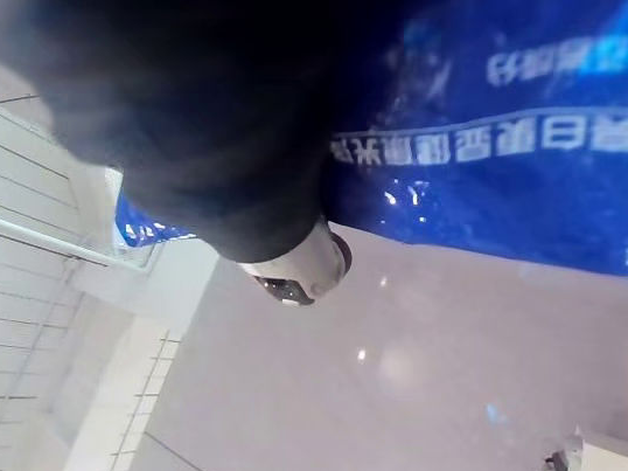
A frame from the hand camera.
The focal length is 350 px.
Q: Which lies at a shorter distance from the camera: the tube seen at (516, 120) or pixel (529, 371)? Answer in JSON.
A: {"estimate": "tube seen at (516, 120)"}
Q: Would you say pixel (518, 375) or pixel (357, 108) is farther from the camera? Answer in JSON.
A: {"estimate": "pixel (518, 375)"}
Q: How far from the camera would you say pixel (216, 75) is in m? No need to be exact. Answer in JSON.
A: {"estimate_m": 0.06}
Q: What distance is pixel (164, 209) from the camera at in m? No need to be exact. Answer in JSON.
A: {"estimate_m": 0.08}
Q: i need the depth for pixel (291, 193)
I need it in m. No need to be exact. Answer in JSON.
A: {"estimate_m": 0.09}
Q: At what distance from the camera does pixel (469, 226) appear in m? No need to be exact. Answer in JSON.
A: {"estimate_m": 0.07}
